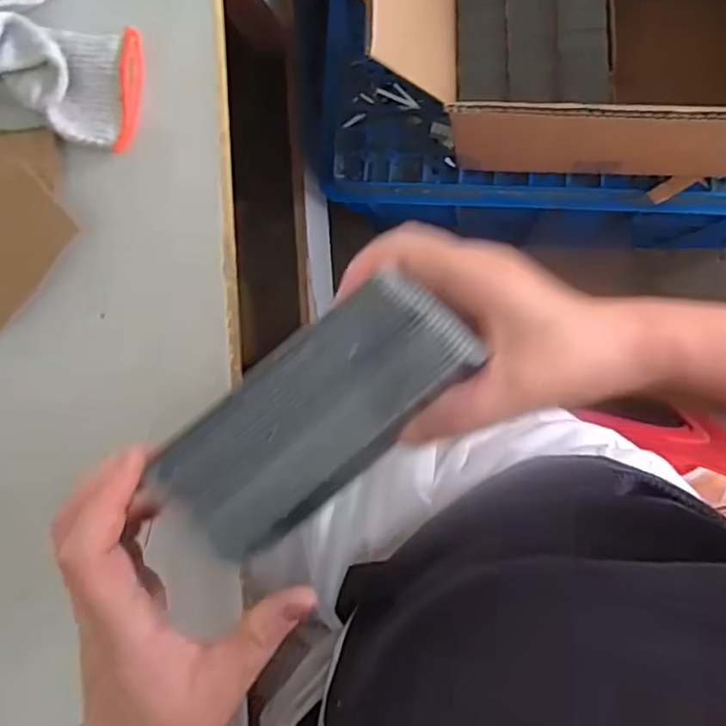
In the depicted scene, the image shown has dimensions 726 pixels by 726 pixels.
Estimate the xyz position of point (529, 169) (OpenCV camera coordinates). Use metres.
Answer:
(0.183, -0.215, 0.644)

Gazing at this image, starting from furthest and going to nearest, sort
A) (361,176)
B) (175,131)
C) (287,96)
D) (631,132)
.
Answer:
1. (287,96)
2. (361,176)
3. (631,132)
4. (175,131)

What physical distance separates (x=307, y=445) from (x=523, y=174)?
52.8 cm

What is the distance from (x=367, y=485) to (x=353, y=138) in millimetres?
411

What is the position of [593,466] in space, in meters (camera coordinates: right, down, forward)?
(0.158, 0.065, 0.435)

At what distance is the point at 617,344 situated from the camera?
0.26 meters

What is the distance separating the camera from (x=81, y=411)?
16.75 inches

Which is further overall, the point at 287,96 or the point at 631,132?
the point at 287,96

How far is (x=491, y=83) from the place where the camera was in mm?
536

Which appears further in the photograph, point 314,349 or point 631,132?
point 631,132

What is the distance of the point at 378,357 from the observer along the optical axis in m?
0.26

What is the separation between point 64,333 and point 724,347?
35.5 centimetres

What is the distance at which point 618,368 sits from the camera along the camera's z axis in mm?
265

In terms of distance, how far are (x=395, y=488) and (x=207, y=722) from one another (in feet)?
0.78

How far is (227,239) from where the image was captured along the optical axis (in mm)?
365

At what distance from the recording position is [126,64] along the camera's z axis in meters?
0.35

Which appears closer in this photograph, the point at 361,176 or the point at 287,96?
the point at 361,176

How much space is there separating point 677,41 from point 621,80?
0.242 ft

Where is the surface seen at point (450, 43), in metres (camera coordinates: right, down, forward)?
(0.078, -0.287, 0.508)

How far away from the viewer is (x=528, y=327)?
0.26 meters

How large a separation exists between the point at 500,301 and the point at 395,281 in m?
0.04

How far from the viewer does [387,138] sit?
70.8cm

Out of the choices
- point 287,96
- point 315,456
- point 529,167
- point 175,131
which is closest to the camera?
point 315,456
